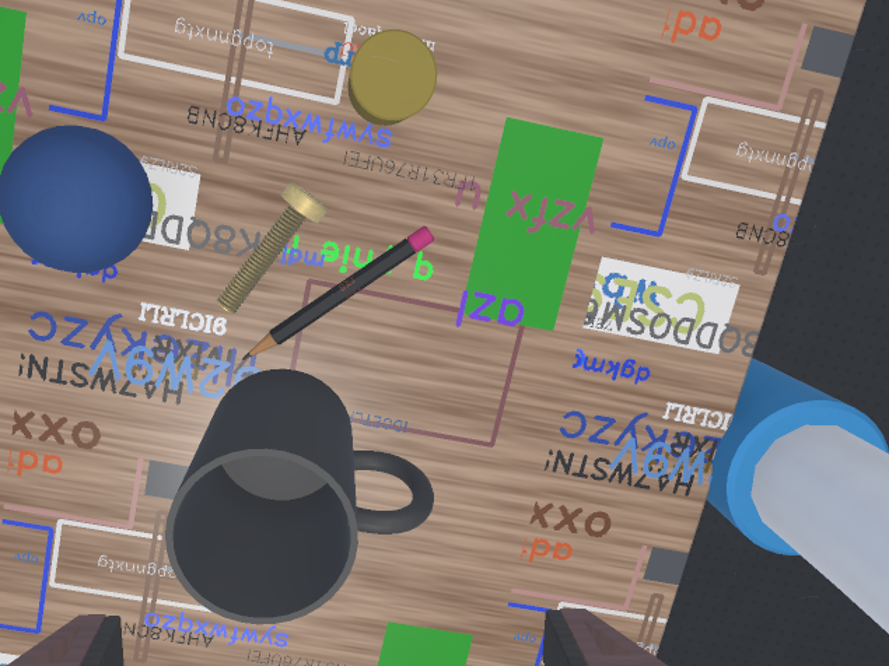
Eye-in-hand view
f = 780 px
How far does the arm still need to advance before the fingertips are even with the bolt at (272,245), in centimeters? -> 27.5 cm
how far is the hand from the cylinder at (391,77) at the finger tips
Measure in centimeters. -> 25.2 cm
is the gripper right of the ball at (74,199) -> yep
